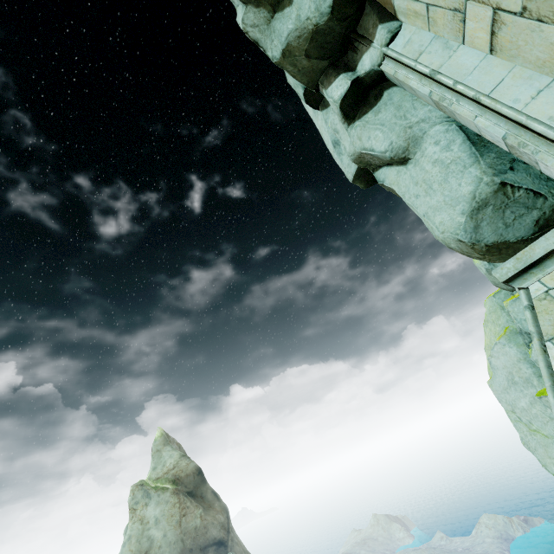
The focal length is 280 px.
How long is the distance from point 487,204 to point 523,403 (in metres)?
8.29

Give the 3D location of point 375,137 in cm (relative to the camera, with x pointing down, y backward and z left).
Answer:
(-297, -588, -208)

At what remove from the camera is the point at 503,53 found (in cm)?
341

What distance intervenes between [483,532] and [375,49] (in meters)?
79.1

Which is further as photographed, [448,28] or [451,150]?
[451,150]

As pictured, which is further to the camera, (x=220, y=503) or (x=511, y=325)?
(x=220, y=503)

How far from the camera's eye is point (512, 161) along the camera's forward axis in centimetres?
444

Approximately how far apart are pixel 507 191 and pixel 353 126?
340cm

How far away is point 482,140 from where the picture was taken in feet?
15.0

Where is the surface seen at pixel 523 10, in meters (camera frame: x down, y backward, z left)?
(-2.81, -2.92, -2.60)

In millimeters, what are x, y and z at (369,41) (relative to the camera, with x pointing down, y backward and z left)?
(-4384, -5148, -1713)

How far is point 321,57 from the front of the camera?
19.6 feet

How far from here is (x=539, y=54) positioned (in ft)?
10.00

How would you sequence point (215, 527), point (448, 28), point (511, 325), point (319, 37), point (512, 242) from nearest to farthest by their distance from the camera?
point (448, 28), point (512, 242), point (319, 37), point (511, 325), point (215, 527)

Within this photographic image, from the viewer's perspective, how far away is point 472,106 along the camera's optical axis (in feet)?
12.4

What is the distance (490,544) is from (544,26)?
246ft

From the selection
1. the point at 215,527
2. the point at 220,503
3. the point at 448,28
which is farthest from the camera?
the point at 220,503

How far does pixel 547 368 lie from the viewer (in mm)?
2812

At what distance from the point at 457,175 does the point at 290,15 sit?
4.57 metres

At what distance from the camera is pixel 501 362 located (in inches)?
374

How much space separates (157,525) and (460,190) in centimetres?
4397

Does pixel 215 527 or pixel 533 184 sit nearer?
pixel 533 184

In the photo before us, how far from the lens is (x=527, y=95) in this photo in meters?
3.22
